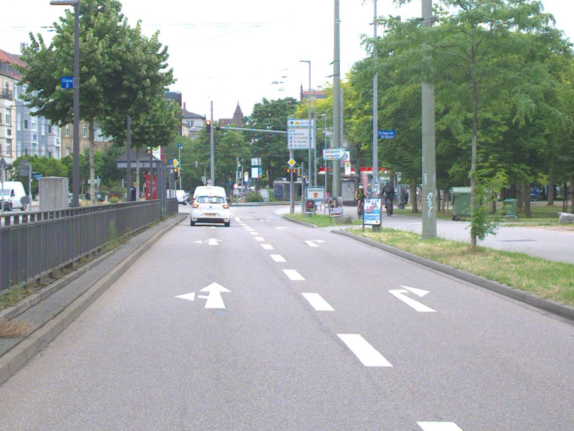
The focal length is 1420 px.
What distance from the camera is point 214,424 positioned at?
8874 millimetres

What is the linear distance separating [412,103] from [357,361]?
55686mm

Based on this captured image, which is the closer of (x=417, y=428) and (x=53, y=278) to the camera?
(x=417, y=428)

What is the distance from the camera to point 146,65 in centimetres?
3350

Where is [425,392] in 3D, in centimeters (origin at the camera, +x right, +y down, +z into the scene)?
(104, 132, 1068)

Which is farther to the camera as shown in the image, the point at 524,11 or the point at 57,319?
the point at 524,11

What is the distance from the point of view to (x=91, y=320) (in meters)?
15.8

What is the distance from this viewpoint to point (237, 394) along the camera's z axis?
10.4 metres

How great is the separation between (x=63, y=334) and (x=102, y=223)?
12.1m

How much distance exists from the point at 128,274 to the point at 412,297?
5292 mm

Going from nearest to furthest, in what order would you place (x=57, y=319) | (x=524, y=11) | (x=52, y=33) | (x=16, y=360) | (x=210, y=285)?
(x=16, y=360)
(x=57, y=319)
(x=210, y=285)
(x=524, y=11)
(x=52, y=33)

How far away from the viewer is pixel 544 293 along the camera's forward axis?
65.0 feet

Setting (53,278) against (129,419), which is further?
(53,278)

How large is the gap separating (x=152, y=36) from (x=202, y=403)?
83.2ft

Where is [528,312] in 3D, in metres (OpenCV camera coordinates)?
(3.11, 1.24, 18.22)

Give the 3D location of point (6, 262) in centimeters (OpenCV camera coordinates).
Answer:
(-289, 48, 1461)

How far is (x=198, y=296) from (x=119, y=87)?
1507cm

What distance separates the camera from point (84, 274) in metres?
20.7

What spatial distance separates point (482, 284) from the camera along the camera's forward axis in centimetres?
2304

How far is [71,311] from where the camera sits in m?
15.8

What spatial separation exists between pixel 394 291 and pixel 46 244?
5818 millimetres

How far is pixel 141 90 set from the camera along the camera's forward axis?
3352cm

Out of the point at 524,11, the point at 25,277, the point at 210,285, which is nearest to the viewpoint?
the point at 25,277
